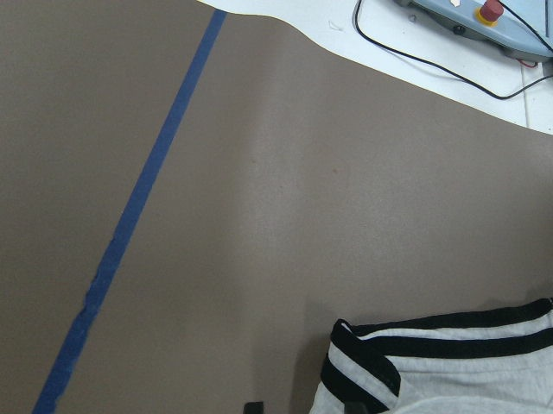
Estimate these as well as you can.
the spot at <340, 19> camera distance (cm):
54.3
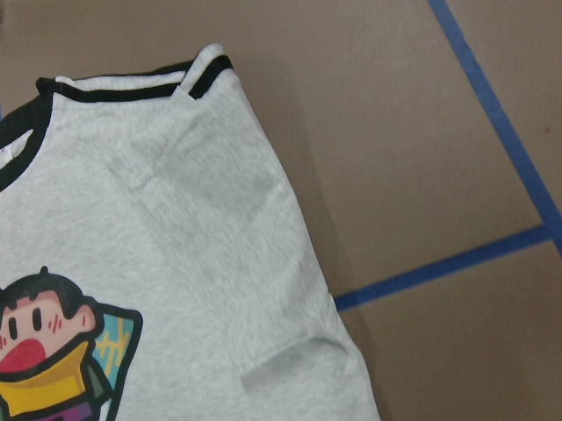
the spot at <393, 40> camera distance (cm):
28.8
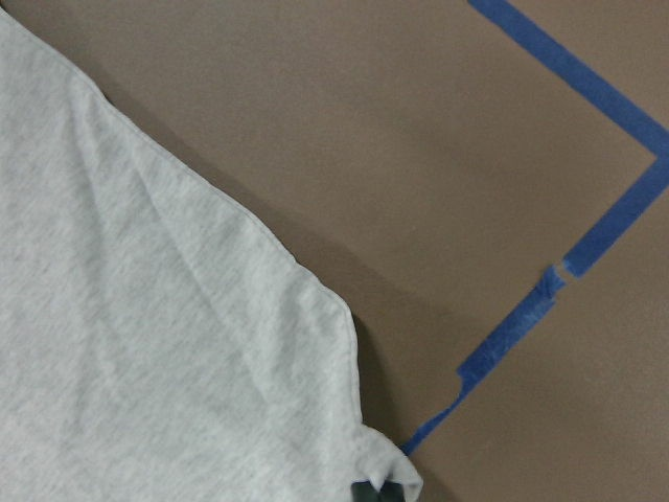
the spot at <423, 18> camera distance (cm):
20.1
